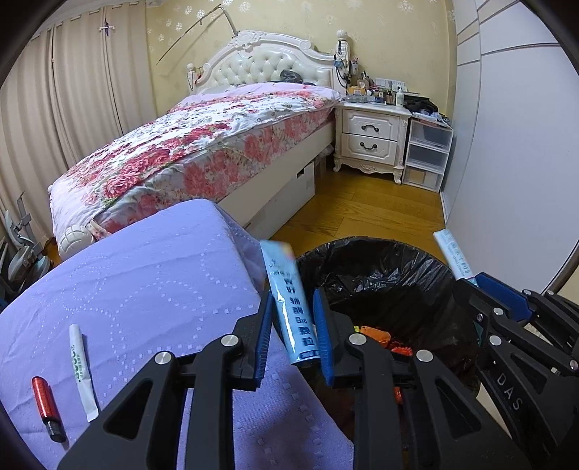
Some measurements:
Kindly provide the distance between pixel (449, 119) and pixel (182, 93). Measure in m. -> 3.03 m
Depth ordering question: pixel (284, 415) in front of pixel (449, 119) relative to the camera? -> yes
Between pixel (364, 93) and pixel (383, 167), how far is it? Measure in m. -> 0.62 m
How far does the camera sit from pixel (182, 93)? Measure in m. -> 2.20 m
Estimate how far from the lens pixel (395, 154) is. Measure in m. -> 1.37 m
